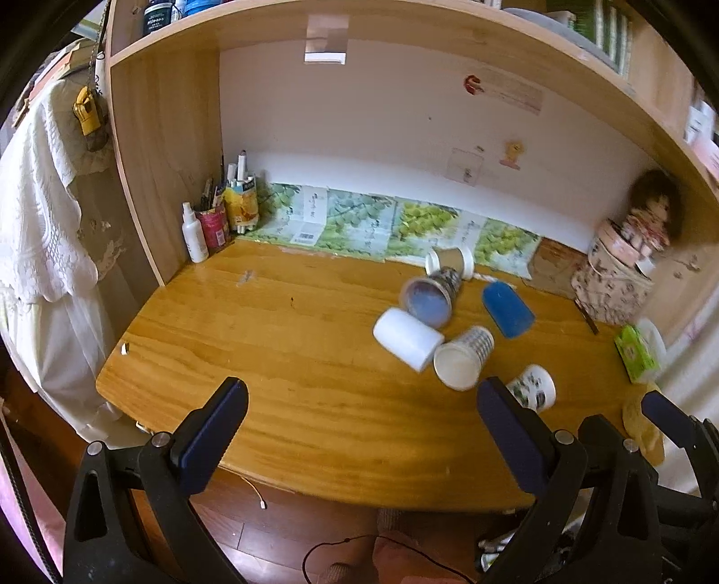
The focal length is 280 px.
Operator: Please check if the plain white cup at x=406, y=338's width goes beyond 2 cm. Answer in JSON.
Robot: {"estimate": true}
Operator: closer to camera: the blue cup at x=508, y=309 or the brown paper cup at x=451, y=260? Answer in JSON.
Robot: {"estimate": "blue cup"}
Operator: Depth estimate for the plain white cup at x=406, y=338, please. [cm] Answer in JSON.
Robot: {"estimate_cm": 36.5}
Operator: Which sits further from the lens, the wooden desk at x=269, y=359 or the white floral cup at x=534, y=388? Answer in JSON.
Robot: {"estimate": "wooden desk"}
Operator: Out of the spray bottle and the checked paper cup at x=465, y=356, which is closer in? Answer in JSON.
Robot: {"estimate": "checked paper cup"}
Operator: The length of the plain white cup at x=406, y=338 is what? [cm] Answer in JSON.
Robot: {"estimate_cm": 9.2}
